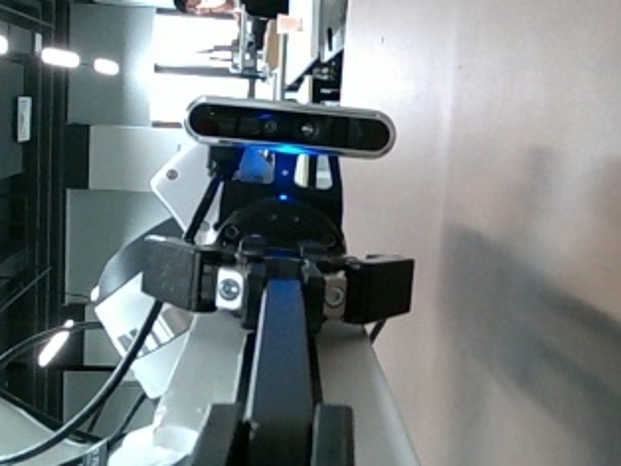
sensor-to-point at column 558, row 164 distance (m) ... 0.421
est. distance the point at column 424, row 6 to the handle near column 277, row 388 (m) ... 0.663
viewer distance to the point at column 202, row 119 (m) ... 0.358
measured depth of the point at column 323, row 413 (m) ... 0.157
the handle near column 277, row 388 z-depth (m) ... 0.171
lens-to-point at column 616, row 52 distance (m) ... 0.353
